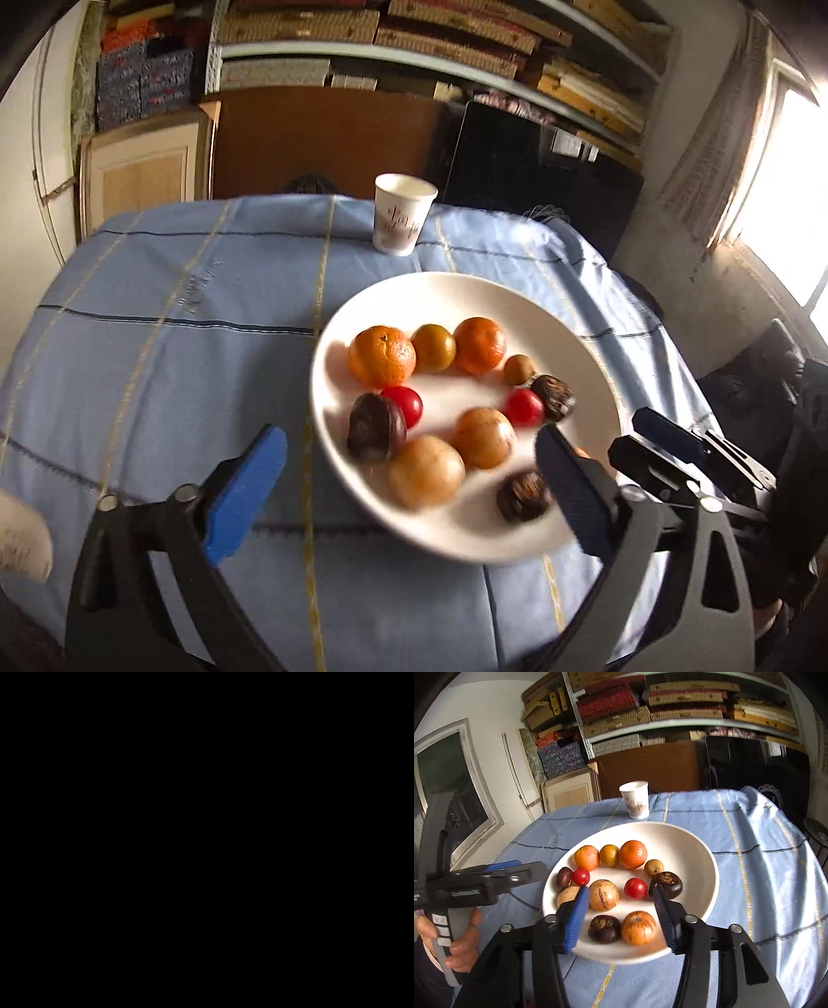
The white plate @ (465, 289) appears at a camera distance of 31 cm.
Looking at the dark purple fruit @ (374, 425) and the blue checked tablecloth @ (180, 310), what sits nearer the lens is the dark purple fruit.
Of the paper cup @ (404, 214) and the surface at (386, 514), the more distant from the viewpoint is the paper cup @ (404, 214).
The camera is separated from the surface at (401, 139) by 99 cm.
